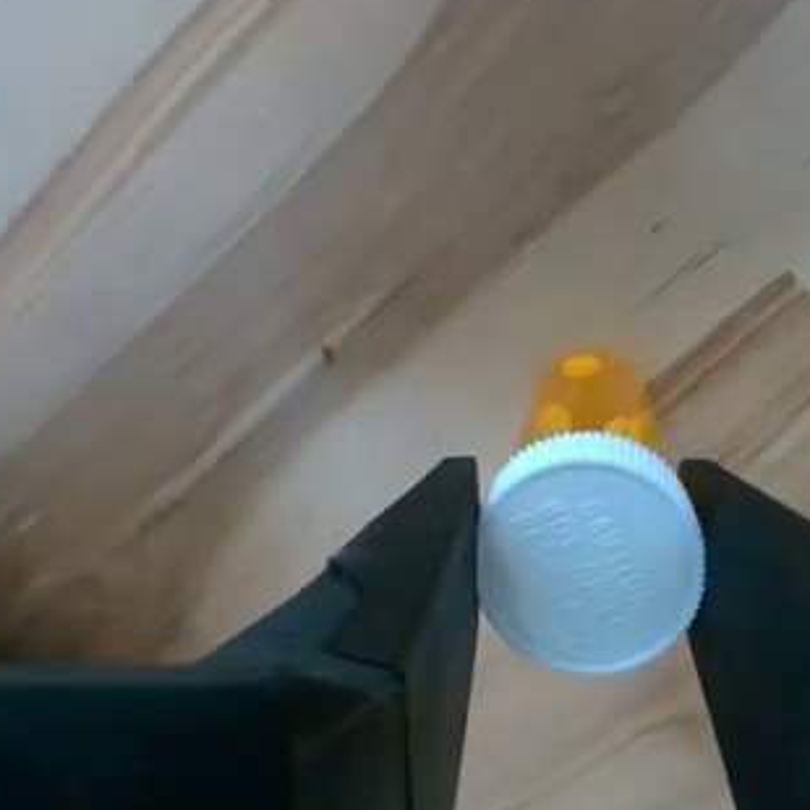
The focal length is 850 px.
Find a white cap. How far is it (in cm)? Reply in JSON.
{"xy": [594, 557], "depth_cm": 9.3}
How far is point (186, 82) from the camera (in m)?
0.148
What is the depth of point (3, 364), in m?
0.161
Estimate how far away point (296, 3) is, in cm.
14.4
